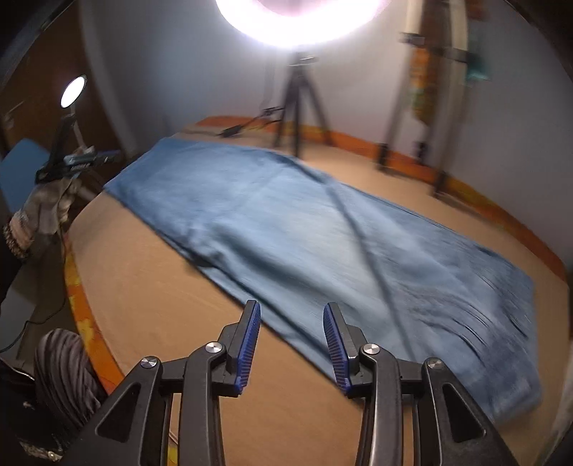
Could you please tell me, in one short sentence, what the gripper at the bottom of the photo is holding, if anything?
The gripper is open and doesn't appear to be holding anything.
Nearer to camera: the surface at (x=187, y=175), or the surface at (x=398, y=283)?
surface at (x=398, y=283)
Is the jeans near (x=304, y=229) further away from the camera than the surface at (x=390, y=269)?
yes
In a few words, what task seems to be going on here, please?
Folding or straightening jeans
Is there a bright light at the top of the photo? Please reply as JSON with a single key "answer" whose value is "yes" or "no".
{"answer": "yes"}
